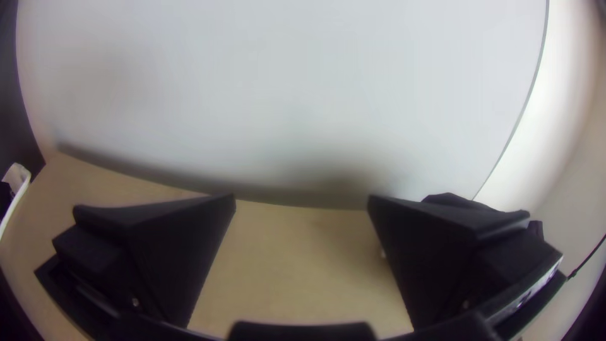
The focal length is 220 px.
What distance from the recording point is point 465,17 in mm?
302

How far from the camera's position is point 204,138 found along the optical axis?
482mm

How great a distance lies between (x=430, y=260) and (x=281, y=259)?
12.42 inches

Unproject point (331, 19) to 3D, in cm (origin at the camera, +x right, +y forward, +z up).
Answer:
(4.9, 33.9, 22.4)

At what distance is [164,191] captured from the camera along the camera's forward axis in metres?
0.39

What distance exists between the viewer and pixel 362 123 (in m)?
0.46

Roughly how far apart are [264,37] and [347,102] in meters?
0.21

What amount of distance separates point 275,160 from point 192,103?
0.779 ft

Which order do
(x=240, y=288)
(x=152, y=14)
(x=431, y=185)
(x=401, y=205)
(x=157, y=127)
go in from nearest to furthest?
1. (x=401, y=205)
2. (x=240, y=288)
3. (x=152, y=14)
4. (x=157, y=127)
5. (x=431, y=185)

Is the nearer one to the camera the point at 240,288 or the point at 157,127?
the point at 240,288

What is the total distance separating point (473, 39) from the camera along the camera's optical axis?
32.6 centimetres

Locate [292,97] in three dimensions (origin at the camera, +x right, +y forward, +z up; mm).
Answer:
(-22, 428, 95)

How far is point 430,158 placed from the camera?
509 millimetres

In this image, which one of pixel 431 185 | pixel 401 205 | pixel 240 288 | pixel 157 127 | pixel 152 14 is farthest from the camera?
pixel 431 185

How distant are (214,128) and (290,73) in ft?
0.71

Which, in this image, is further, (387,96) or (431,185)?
(431,185)

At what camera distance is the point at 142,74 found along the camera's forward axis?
15.15 inches

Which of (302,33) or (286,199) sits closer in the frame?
(302,33)

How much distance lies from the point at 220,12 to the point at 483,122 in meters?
0.68

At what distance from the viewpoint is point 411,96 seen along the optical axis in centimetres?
41.8

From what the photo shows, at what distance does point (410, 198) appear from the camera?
23.53 inches

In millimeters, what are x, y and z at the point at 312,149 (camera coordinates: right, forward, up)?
(21, 496, -10)

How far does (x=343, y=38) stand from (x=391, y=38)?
9.5cm
